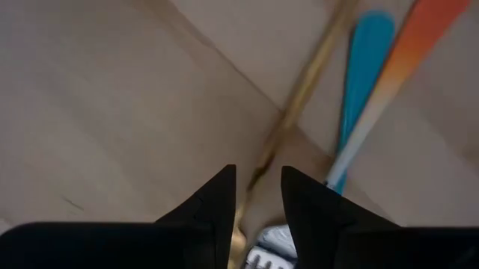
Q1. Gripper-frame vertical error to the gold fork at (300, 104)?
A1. 1.2in up

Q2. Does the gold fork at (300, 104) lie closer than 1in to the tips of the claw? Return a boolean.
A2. False

